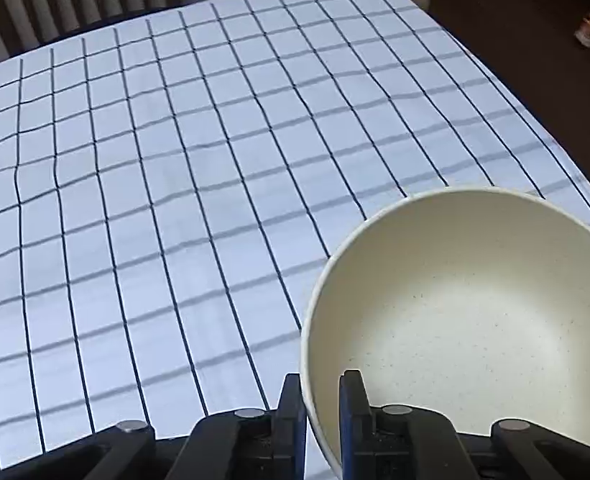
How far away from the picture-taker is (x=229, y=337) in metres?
0.351

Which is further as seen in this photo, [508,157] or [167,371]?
[508,157]

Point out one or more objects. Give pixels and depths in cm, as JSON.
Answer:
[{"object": "checked tablecloth", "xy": [128, 180], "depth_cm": 42.6}, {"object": "cream speckled bowl", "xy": [479, 323], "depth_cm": 17.7}]

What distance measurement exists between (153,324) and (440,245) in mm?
237

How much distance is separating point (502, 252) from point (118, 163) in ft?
1.148

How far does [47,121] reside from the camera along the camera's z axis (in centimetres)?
47.2

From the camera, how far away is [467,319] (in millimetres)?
178

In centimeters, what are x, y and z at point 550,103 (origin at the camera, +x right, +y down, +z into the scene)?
(82.2, -44.8, 157.0)

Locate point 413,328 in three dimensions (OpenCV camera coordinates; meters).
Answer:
(0.040, 0.030, 0.177)

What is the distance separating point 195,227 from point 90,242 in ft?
0.275

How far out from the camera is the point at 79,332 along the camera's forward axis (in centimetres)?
35.3

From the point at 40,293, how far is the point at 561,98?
66.85 inches

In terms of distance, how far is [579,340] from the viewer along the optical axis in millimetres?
166

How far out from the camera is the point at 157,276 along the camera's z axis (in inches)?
14.87

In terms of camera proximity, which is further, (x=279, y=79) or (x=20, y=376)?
(x=279, y=79)

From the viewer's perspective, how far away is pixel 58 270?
0.381 metres

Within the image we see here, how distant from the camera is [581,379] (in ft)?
0.533

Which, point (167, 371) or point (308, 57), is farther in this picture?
point (308, 57)
